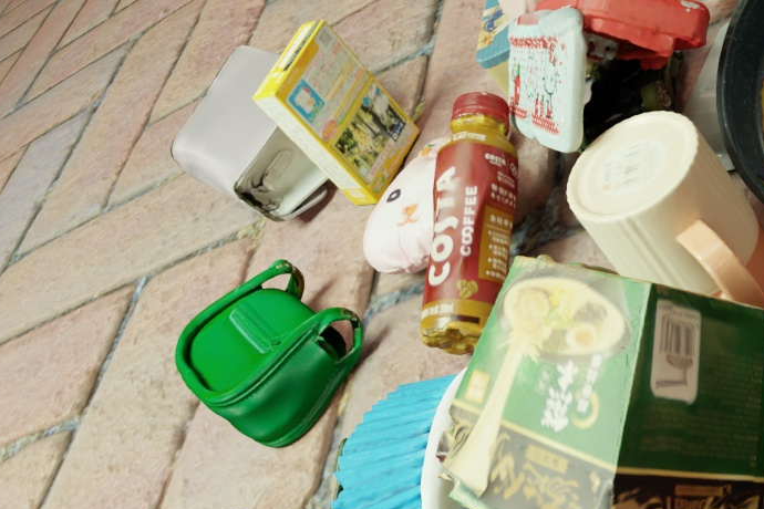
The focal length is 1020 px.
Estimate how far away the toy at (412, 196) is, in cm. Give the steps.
Edges: (428, 141), (397, 274)
Actual span ≈ 10.4 cm
Span in pixels = √((428 − 397)² + (274 − 141)²) = 137 px
Depth = focal length × actual span / span in pixels = 1020 × 10.4 / 137 = 77.4 cm
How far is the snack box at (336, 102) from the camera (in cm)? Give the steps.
Edges: (281, 53), (397, 171)
Actual span ≈ 14.0 cm
Span in pixels = √((397 − 281)² + (171 − 53)²) = 165 px
Depth = focal length × actual span / span in pixels = 1020 × 14.0 / 165 = 86.5 cm
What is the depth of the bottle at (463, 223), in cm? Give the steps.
Edges: (484, 92), (459, 354)
Actual span ≈ 17.6 cm
Span in pixels = √((484 − 459)² + (354 − 92)²) = 263 px
Depth = focal length × actual span / span in pixels = 1020 × 17.6 / 263 = 68.3 cm
